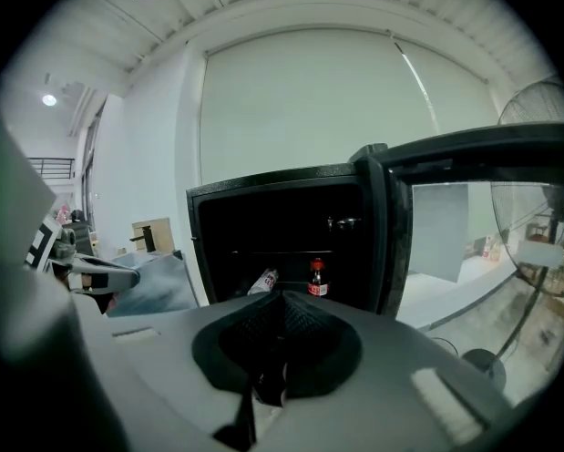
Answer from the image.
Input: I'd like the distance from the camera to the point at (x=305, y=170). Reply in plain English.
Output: From where the picture was taken, the point at (x=305, y=170) is about 23.5 cm away.
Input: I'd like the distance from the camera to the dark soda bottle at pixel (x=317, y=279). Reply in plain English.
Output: From where the picture was taken, the dark soda bottle at pixel (x=317, y=279) is about 37.5 cm away.
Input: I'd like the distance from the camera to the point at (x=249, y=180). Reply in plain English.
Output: From where the picture was taken, the point at (x=249, y=180) is about 25.5 cm away.
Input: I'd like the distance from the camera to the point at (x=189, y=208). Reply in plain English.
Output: From where the picture was taken, the point at (x=189, y=208) is about 27.2 cm away.
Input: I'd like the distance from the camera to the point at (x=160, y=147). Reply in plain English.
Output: From where the picture was taken, the point at (x=160, y=147) is about 69.0 cm away.
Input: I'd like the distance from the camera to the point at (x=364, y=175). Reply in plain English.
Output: From where the picture was taken, the point at (x=364, y=175) is about 21.4 cm away.
